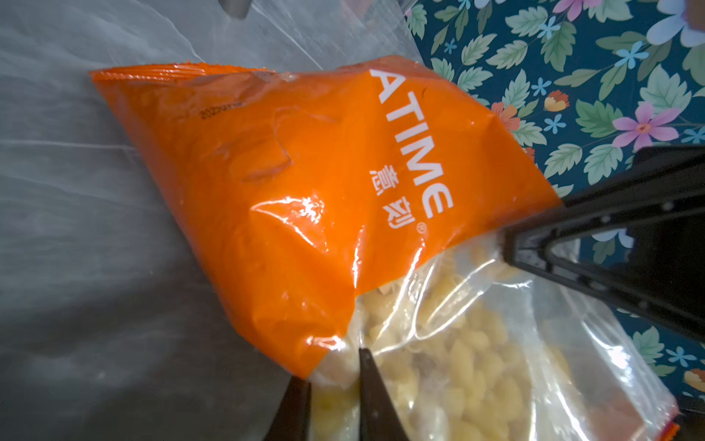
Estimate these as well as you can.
Please compare the spot at (532, 17) and the spot at (221, 17) and say which is nearer to the camera.
[A] the spot at (221, 17)
[B] the spot at (532, 17)

A

Please compare the spot at (291, 21) and the spot at (245, 373) and say which is nearer to the camera.
[A] the spot at (291, 21)
[B] the spot at (245, 373)

B

Please compare the spot at (378, 68) and the spot at (349, 422) and say which is nearer to the camera.
[A] the spot at (378, 68)
[B] the spot at (349, 422)

B

Range to the spot at (384, 356)?
[A] 23mm
[B] 108mm
[C] 49mm
[D] 236mm

B

Next, the distance between the spot at (384, 356) and the spot at (245, 373).
[A] 130mm
[B] 50mm
[C] 81mm

C

Please compute the straight-line distance between the spot at (532, 17) and the spot at (378, 68).
[A] 949mm
[B] 593mm

B

